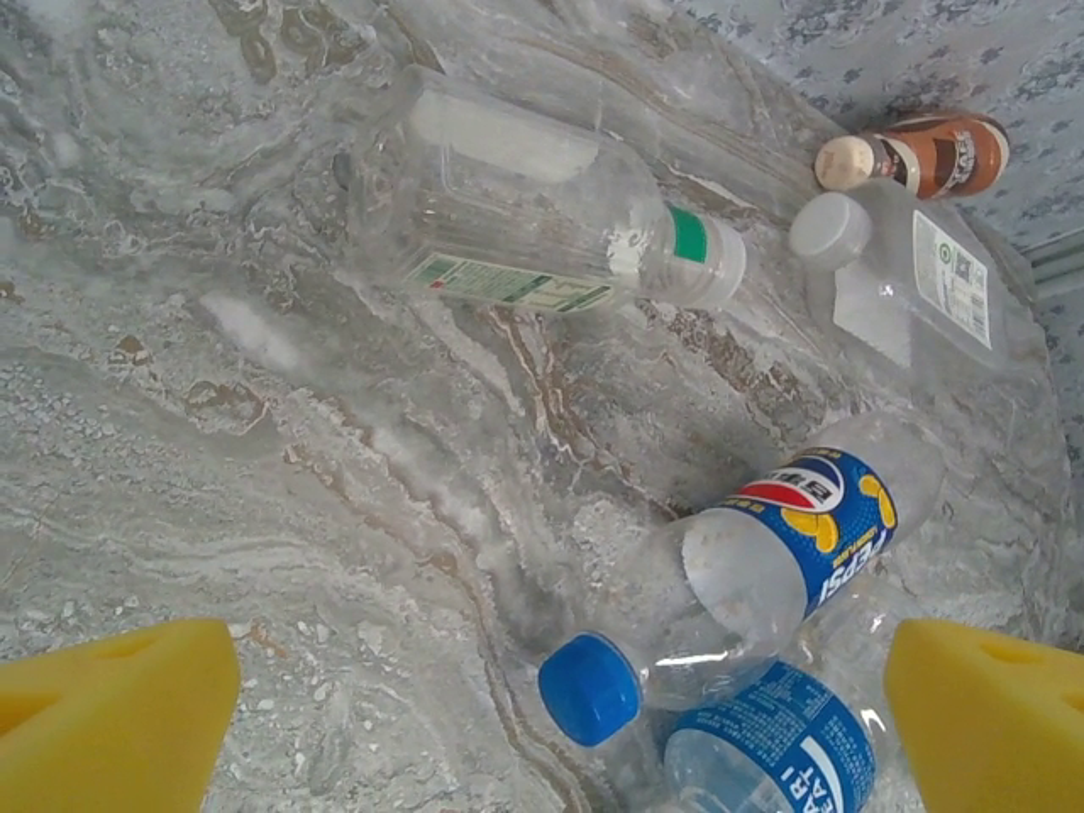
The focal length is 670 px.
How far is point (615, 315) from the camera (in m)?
0.301
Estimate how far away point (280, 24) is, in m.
0.237
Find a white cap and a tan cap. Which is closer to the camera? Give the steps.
White cap: at (834, 227), depth ≈ 35.7 cm
Tan cap: at (844, 161), depth ≈ 41.2 cm
Comparison: 35.7 < 41.2
Answer: white cap
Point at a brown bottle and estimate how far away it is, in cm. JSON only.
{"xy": [939, 153], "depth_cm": 43.3}
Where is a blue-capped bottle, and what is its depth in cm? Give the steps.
Location: (739, 571)
Edges: (687, 519), (792, 637)
Apparent span = √((792 - 687)² + (637 - 519)²) = 158 px
Physical span ≈ 5.6 cm
Depth = focal length × physical span / apparent span = 670 × 5.6 / 158 = 23.7 cm
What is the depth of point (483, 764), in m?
0.221
